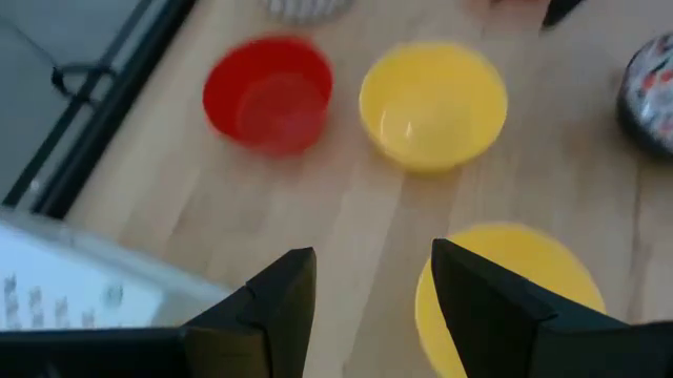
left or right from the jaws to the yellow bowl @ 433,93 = Right
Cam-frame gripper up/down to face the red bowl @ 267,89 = Up
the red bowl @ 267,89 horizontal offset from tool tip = 0.086 meters to the left
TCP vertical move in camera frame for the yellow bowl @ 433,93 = Up
